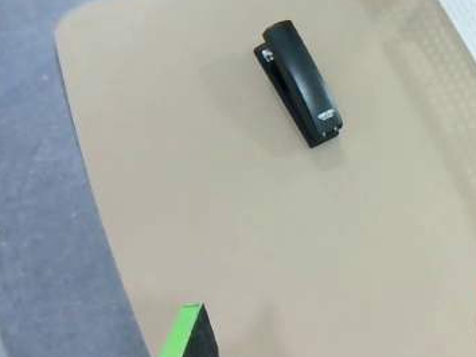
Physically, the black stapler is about 11.6 cm in length.
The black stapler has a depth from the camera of 43.6 cm.
